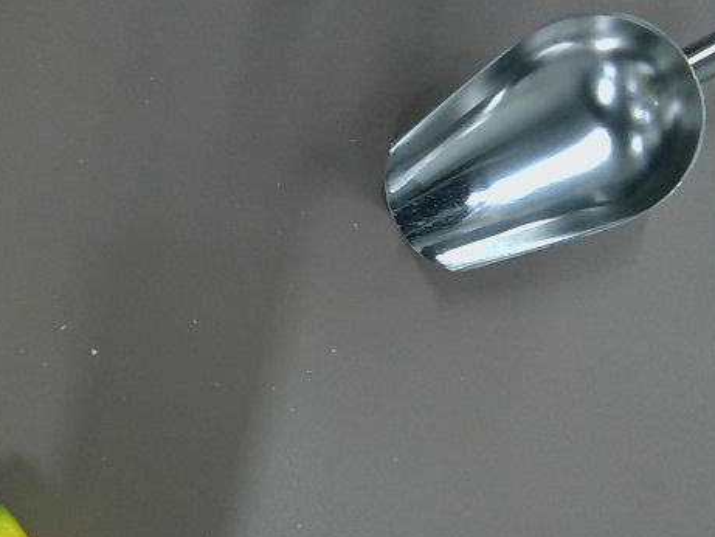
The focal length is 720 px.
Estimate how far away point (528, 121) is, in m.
0.347
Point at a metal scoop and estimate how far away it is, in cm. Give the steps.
Pixel: (573, 135)
Endpoints: (603, 16), (658, 202)
Apparent size = √((658 − 603)² + (202 − 16)²) = 194 px
Real size ≈ 8.9 cm
Distance from the camera = focal length × real size / apparent size = 720 × 8.9 / 194 = 33.0 cm
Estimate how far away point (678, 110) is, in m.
0.328
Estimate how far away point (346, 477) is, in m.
0.356
